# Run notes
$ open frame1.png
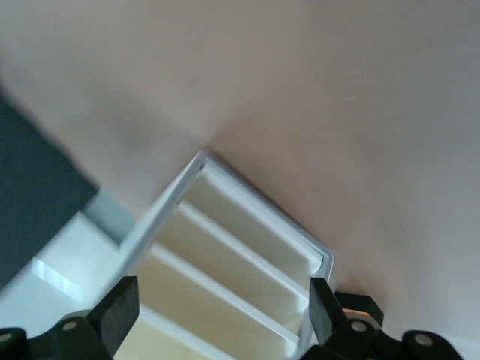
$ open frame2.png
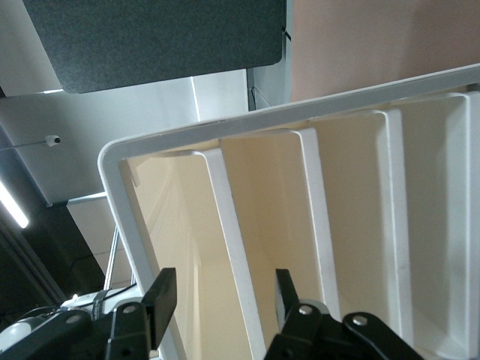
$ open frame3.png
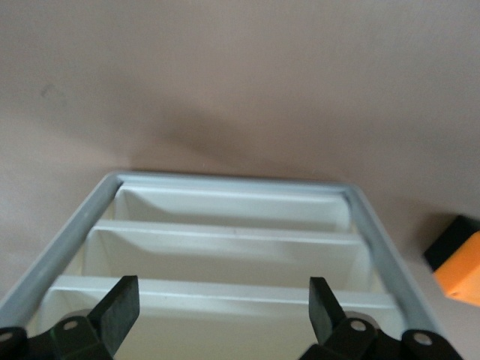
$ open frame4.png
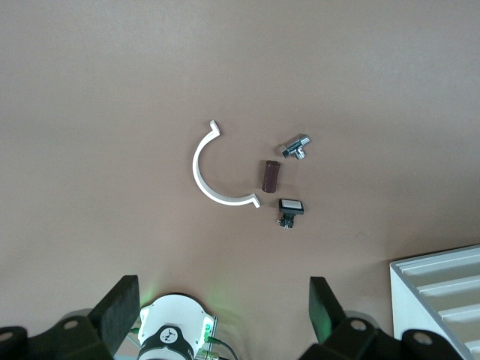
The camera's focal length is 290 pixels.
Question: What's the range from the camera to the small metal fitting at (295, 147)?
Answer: 56.4 cm

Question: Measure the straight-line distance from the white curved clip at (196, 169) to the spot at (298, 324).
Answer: 49.9 cm

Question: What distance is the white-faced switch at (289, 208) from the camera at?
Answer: 60.1 cm

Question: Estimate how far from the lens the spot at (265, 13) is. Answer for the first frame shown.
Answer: 24.9 cm

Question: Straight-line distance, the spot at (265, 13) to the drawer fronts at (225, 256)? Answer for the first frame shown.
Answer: 30.0 cm

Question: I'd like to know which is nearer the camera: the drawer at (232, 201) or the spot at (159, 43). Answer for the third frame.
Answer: The spot at (159, 43)

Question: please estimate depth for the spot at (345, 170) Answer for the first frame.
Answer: 34.1 cm

